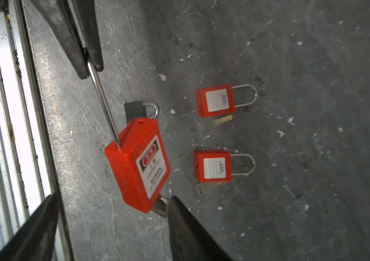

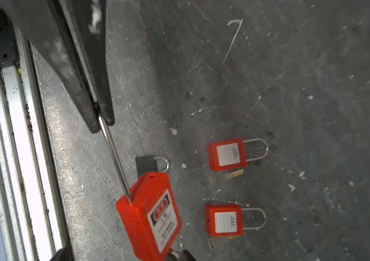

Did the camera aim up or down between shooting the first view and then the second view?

up

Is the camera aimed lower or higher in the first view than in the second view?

lower

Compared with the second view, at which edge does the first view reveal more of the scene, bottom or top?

bottom

